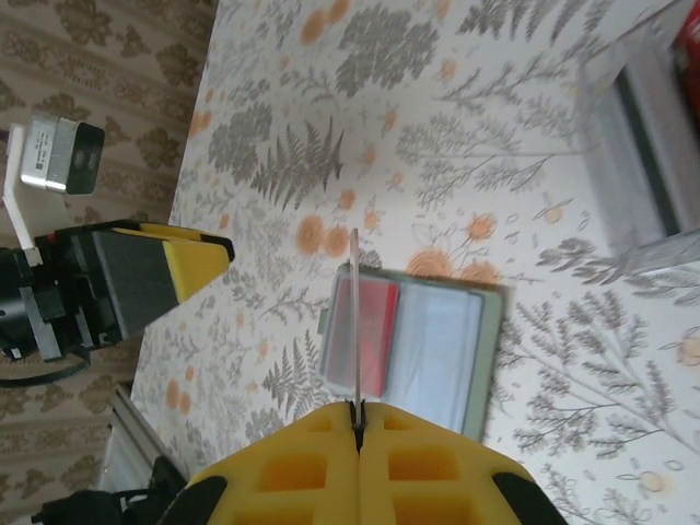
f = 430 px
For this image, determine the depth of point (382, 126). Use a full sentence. The depth of point (382, 126) is 0.37 metres.
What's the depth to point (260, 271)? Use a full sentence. The estimated depth of point (260, 271) from the camera is 0.47 metres.
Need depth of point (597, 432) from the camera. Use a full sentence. The distance between the lens and point (597, 432) is 0.23 metres.
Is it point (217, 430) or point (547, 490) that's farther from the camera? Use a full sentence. When point (217, 430) and point (547, 490) are compared by camera distance, the farther is point (217, 430).
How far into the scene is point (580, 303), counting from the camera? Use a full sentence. From the look of it, point (580, 303) is 0.24 metres from the camera.
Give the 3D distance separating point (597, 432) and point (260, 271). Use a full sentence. The actual distance between point (597, 432) and point (260, 271) is close to 0.35 metres.
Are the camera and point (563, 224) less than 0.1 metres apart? no
